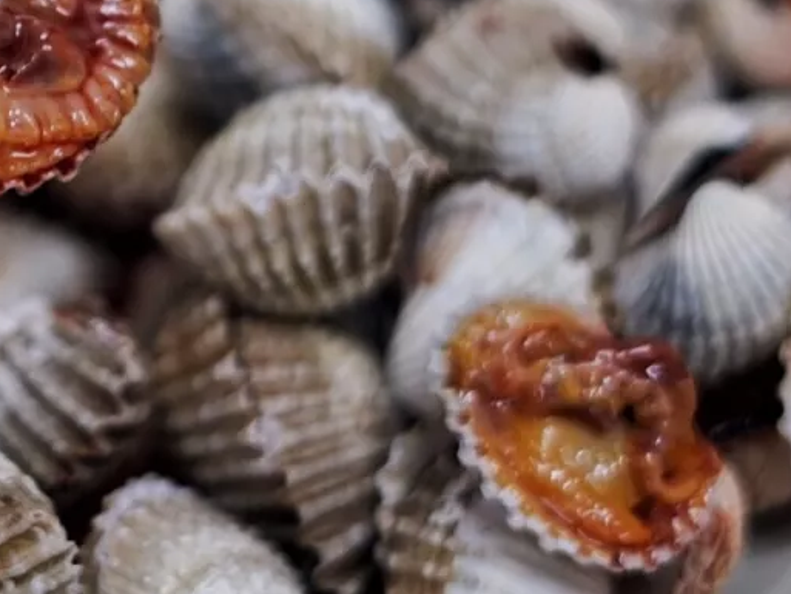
check: width of the ridged shell at pixel (279, 429) < 53 millimetres?
Yes
Give the depth of the ridged shell at pixel (279, 429) relative to the camera.
245 millimetres
What does the ridged shell at pixel (279, 429) measure lengthwise?
33 millimetres
